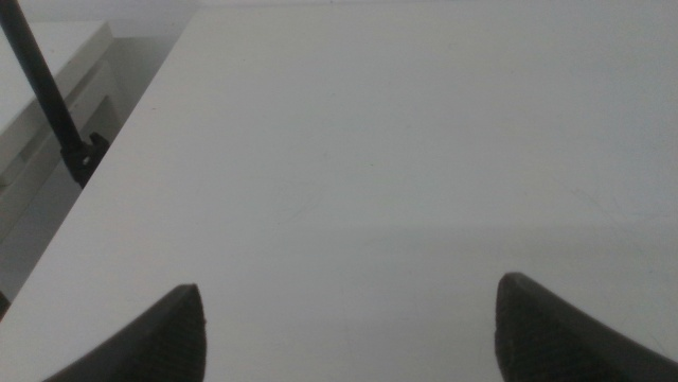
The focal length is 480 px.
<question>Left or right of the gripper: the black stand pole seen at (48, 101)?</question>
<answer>left</answer>
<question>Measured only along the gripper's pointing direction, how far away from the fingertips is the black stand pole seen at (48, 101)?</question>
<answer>~30.4 centimeters</answer>
